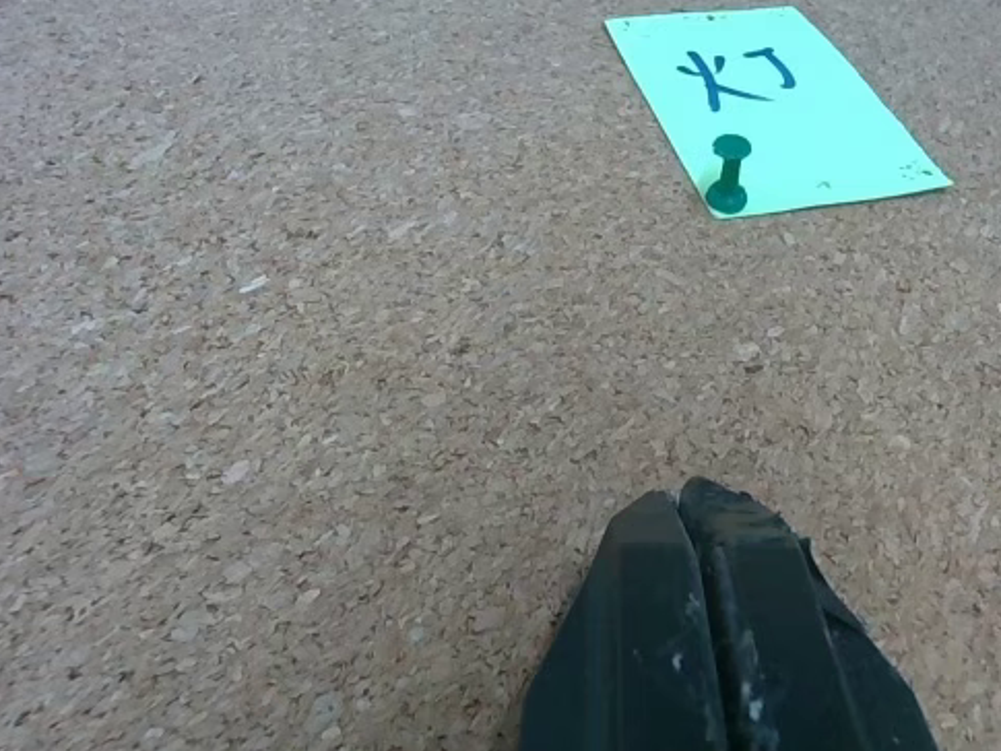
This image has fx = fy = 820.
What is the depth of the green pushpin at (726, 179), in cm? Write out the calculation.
Physical span ≈ 1.3 cm
Edge pixels: (724, 214), (730, 135)
Span in pixels = √((730 - 724)² + (214 - 135)²) = 79 px
Distance from the camera = focal length × physical span / span in pixels = 820 × 1.3 / 79 = 13.5 cm
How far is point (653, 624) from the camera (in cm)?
7.1
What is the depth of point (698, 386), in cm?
12.2
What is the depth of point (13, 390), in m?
0.110
